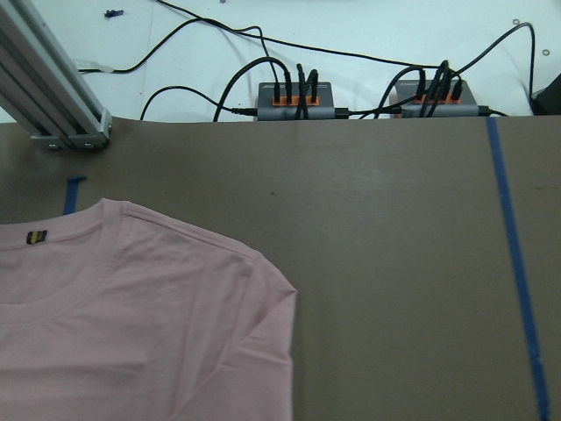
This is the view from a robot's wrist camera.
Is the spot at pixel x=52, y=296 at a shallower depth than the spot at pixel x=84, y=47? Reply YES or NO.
YES
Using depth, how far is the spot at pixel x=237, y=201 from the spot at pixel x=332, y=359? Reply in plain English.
It comes to 15.9 cm.
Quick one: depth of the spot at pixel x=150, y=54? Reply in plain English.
Looks like 56.2 cm.
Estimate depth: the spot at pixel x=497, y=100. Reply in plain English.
I'd say 52.7 cm.
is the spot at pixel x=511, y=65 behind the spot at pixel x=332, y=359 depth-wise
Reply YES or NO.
YES
